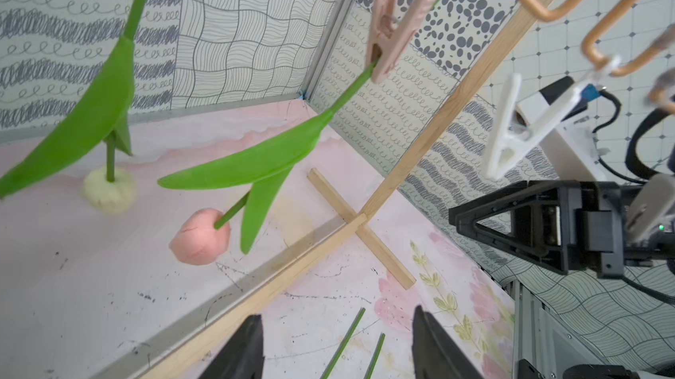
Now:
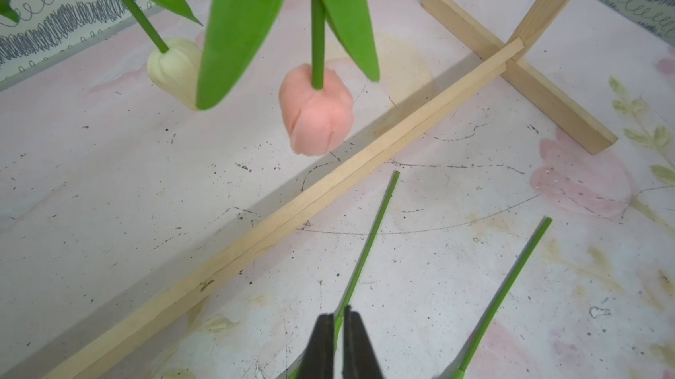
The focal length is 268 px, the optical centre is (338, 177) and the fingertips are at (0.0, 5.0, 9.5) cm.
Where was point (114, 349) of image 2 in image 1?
out of view
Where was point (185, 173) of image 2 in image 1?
[74, 302]
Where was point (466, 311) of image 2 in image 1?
out of view
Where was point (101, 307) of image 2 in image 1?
out of view
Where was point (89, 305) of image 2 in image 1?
out of view
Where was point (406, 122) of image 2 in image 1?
[299, 263]
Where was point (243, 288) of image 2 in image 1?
out of view
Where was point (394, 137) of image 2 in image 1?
[290, 275]
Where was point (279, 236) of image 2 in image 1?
[181, 370]
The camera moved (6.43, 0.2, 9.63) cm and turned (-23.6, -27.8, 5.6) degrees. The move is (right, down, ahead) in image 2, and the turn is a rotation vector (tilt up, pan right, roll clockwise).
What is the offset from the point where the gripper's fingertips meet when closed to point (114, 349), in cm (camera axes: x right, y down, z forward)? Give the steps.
Match in image 1: out of view, so can't triangulate
Depth by eye ≈ 18.8 cm
Right of the camera ≈ -15.7 cm
Down from the camera ≈ 11.3 cm
Offset = (right, down, depth) - fingertips = (-15.7, 11.3, 18.8) - (0.0, 5.0, 9.5) = (-15.7, 6.3, 9.3) cm
Would the fingertips close on that exact spot? no
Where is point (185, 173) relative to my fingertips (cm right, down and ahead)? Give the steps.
Match in image 1: (74, 302)
Lens distortion: small
With the camera's turn undone = (74, 302) rotated by (23.6, 27.8, -5.6) degrees = (273, 180)
Disparity in x = 273 - 185 = 88 px
Pixels from centre = 273 - 338 = -65 px
Depth = (focal length × move right - pixels from centre × move ahead) / disparity = (268 × 6.43 - (-65) × 9.63) / 88 = (1723.24 - (-625.95)) / 88 = 2349.19 / 88 = 26.7 cm
Right of the camera = (x - centre x) × depth / focal length = (185 - 338) × 26.7 / 268 = -15.2 cm
Down from the camera = (y - centre y) × depth / focal length = (173 - 177) × 26.7 / 268 = -0.4 cm
Offset = (right, down, depth) - fingertips = (-15.2, -0.4, 26.7) - (0.0, 5.0, 9.5) = (-15.2, -5.4, 17.2) cm
Would the fingertips close on that exact spot? no
